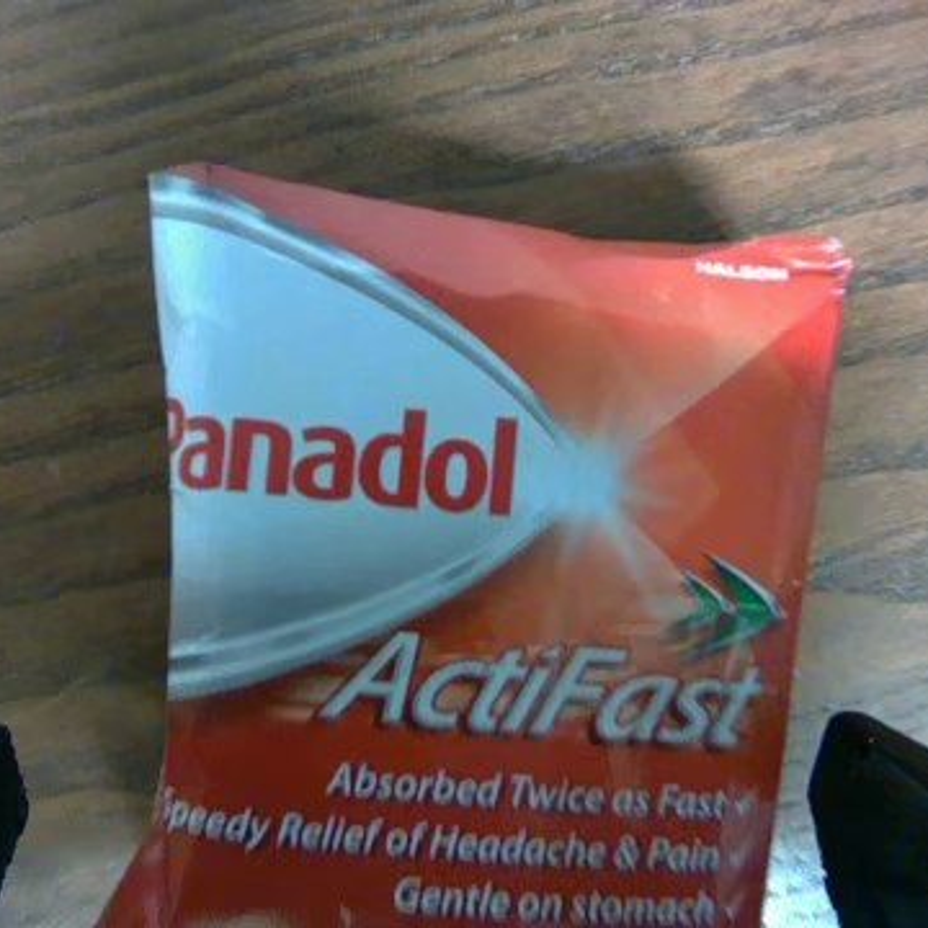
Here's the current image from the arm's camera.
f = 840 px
Can you see if the red packet at (496, 408) is left of the fingertips? nope
State the up/down offset of the red packet at (496, 408) from the gripper's pointing line in the gripper's frame. A rough figure will do. Target offset 43 mm up.
What distance is the red packet at (496, 408) from the camera at? A rough figure will do. About 76 mm.
